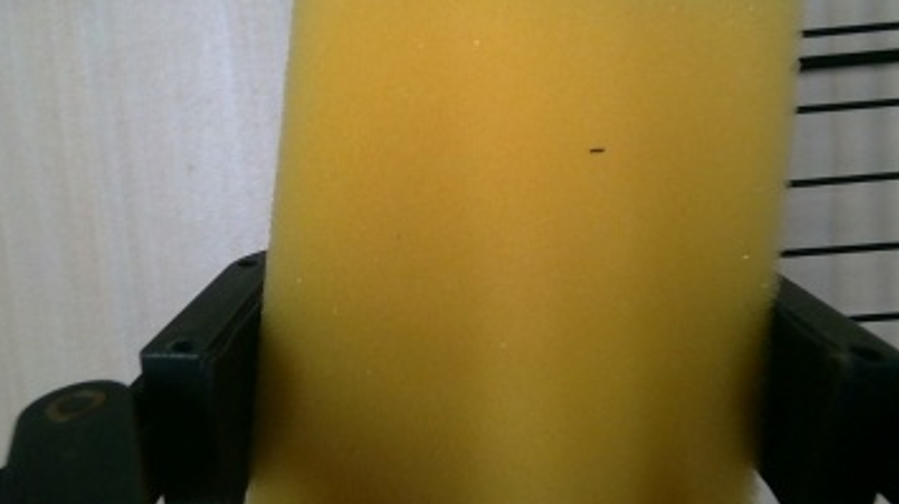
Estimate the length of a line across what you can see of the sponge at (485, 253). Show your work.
Real span ≈ 6.3 cm
Opposite edges: (274, 232), (776, 282)
Span in the image = √((776 - 274)² + (282 - 232)²) = 504 px
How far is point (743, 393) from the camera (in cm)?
6.7
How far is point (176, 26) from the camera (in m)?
0.173
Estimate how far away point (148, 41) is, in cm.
17.3
